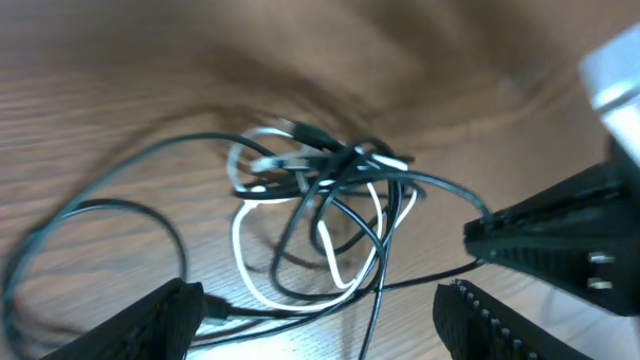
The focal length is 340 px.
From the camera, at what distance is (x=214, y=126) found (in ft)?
0.839

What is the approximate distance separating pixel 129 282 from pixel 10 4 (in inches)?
7.55

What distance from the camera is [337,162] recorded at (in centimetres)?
20.1

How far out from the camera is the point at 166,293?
0.085 meters

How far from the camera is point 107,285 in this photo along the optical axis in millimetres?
226

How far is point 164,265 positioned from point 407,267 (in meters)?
0.201

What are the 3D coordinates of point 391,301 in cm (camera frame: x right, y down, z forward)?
(6.3, 10.6, 30.2)

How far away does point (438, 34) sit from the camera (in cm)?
33.7

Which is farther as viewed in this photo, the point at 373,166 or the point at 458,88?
the point at 458,88

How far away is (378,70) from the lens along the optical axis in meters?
0.310

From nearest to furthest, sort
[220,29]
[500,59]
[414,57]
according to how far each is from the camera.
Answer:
[220,29]
[414,57]
[500,59]

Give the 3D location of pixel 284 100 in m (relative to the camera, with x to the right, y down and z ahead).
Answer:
(-0.029, -0.064, 0.276)

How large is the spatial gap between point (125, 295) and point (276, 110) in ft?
0.557

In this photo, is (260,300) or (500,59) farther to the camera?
(500,59)

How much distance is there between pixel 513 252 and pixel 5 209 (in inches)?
11.83

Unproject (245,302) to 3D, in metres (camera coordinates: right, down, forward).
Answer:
(-0.055, 0.091, 0.257)

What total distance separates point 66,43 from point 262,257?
19.8 cm

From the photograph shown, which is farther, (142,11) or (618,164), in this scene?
(142,11)

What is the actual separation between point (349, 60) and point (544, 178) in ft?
0.851

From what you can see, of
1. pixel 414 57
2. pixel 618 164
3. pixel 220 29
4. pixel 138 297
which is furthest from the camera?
pixel 414 57

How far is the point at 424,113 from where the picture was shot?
0.326 meters

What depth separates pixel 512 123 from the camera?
1.204 ft

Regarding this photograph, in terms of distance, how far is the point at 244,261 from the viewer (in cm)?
25.8
